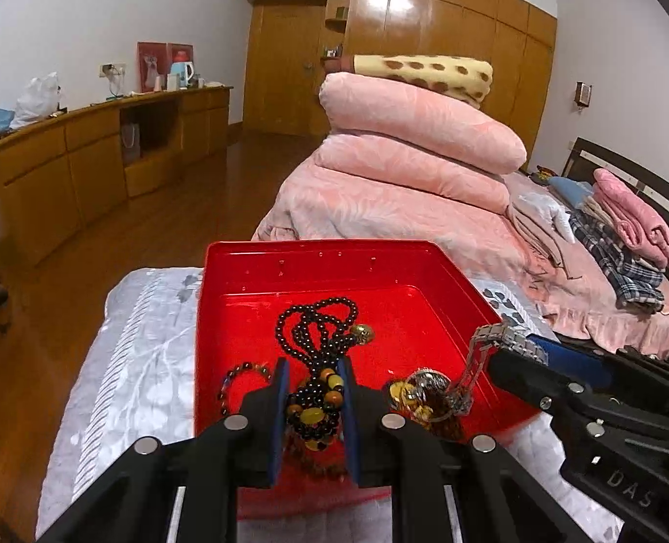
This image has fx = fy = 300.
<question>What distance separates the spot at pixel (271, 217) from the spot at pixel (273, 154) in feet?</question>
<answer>approximately 6.8 feet</answer>
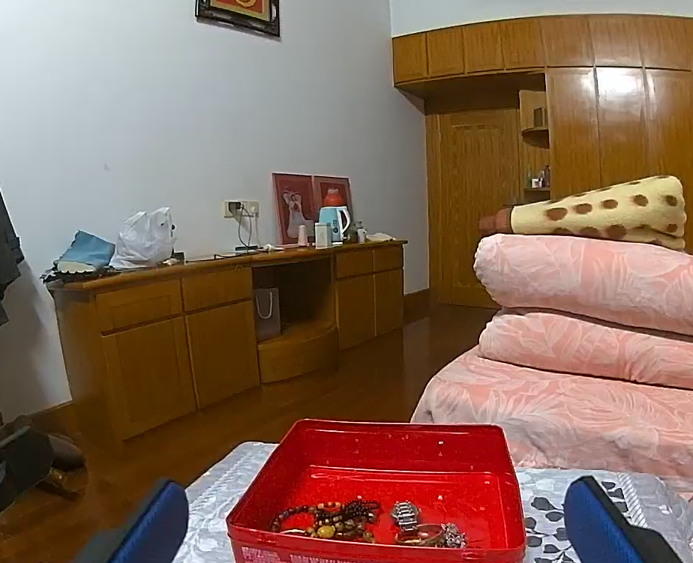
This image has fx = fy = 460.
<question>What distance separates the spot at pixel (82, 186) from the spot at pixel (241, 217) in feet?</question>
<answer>approximately 3.1 feet</answer>
